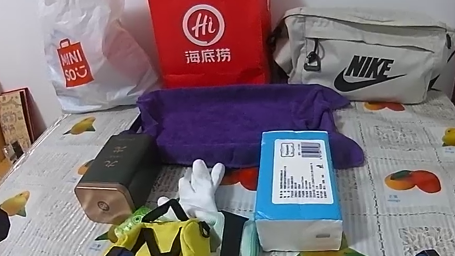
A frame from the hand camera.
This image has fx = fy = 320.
Sliding the camera sideways to get the blue box at 297,204 out of the shot quickest, which way should it move, right or left? left
Claim one says the blue box at 297,204 is the smaller object; claim two says the white plastic bag at 97,65 is the smaller object. Which is right, claim one or claim two? claim one
Would it be a mistake to say the white plastic bag at 97,65 is bigger than the blue box at 297,204? no
